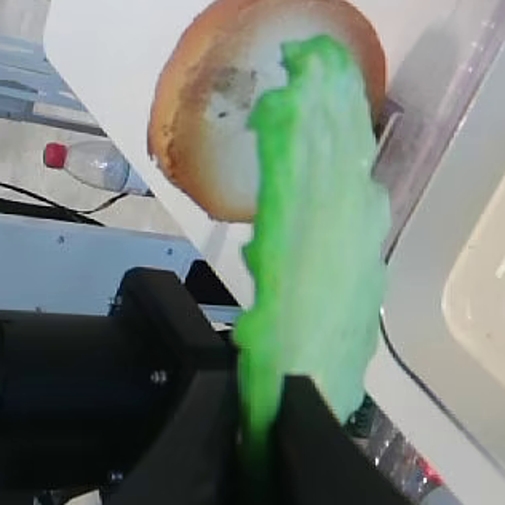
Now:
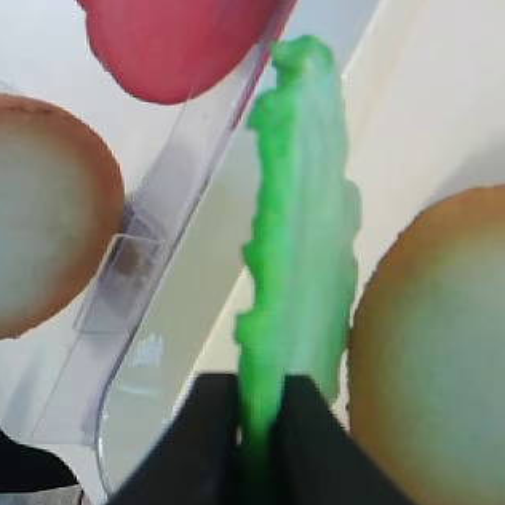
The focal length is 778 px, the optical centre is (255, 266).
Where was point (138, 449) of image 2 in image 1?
[415, 319]
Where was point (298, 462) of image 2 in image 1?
on the gripper
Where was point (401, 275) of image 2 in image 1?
out of view
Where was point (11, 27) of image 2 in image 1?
out of view
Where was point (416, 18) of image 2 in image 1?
out of view
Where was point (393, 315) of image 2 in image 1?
out of view
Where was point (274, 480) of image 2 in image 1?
on the gripper
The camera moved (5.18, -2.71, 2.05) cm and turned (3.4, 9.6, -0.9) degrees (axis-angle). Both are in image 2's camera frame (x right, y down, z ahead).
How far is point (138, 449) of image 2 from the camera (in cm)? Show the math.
Same point in image 1: (415, 319)
Lens distortion: small
With the camera's turn undone = (415, 319) rotated by (-3.4, -9.6, 0.9) degrees = (282, 366)
Shift in x = 282 - 138 = 144 px
Pixels from centre = 282 - 255 = 27 px
Depth = (focal length * move right - pixels from centre * move ahead) / shift = (778 * 5.18 - 27 * 2.05) / 144 = (4030.04 - 55.35) / 144 = 3974.69 / 144 = 27.6 cm
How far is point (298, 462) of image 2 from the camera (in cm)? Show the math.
Same point in image 1: it moves with the camera, so can't triangulate
Depth by eye ~ 9.0 cm
